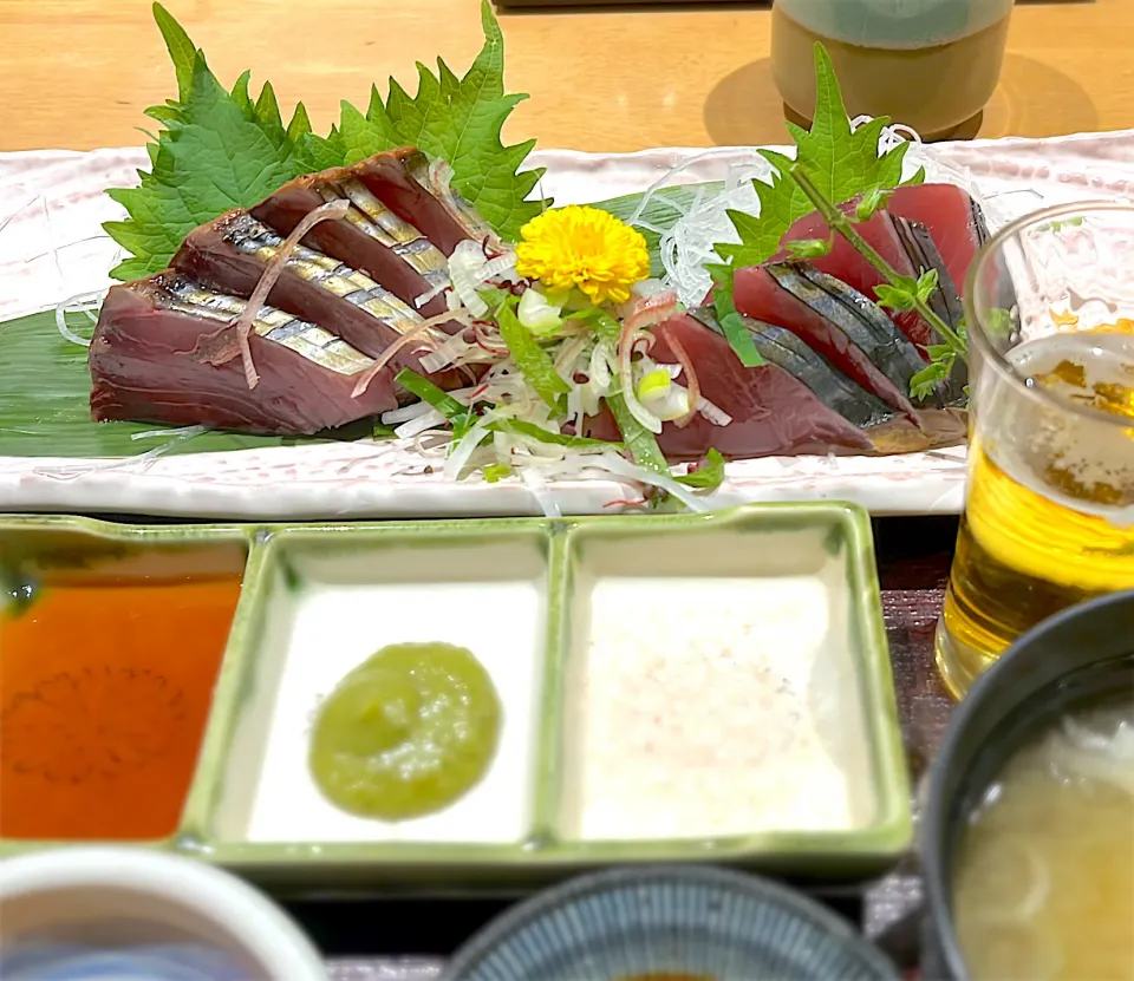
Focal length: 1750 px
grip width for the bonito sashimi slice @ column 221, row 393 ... 29 mm
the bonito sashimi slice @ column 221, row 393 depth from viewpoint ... 392 mm
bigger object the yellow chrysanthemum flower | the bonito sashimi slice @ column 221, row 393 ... the bonito sashimi slice
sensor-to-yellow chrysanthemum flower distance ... 376 mm
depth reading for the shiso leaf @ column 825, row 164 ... 388 mm
